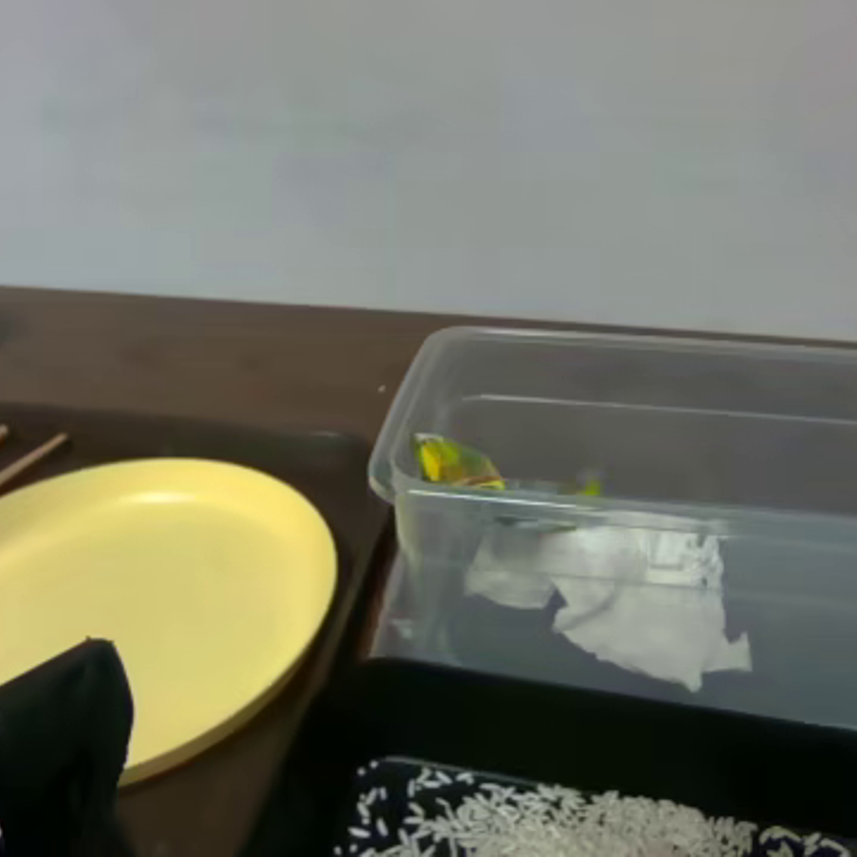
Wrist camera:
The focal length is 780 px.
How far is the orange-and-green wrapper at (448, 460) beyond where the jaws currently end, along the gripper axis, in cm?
17.7 centimeters.
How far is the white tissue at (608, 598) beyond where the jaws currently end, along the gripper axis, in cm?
15.1 centimeters.
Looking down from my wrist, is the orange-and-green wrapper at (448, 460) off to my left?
Yep.
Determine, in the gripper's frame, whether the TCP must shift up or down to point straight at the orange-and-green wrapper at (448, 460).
Down.
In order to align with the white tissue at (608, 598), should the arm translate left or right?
Right.
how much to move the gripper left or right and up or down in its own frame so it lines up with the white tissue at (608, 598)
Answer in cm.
Right: 4.0 centimeters; down: 9.8 centimeters.
